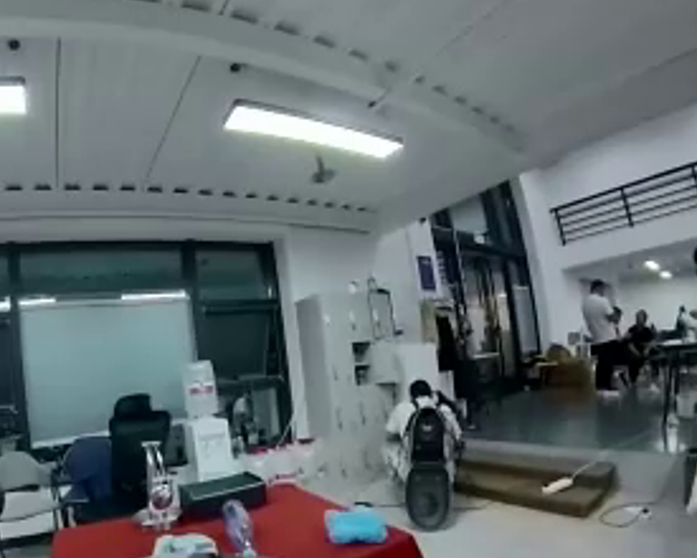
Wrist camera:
Input: which is nearer, the surface at (396, 549) or the surface at (553, 480)
Output: surface at (396, 549)
Input: Please verify whether the lens is less than 400 centimeters from the surface at (127, 232). Reply YES or NO.
Output: YES
Input: Measured from the camera, is the surface at (520, 82) farther than the surface at (492, 450)? Reply YES or NO.
Output: NO
Input: Q: distance between the surface at (492, 450) and the surface at (520, 82), in centimeters?
Output: 298
Input: How far would I have to move to get from the surface at (267, 227) to the surface at (127, 232) in a straight line, in centimeters?
Output: 140
Input: Depth-wise, which is further back, the surface at (267, 227) or the surface at (89, 90)?
Output: surface at (267, 227)
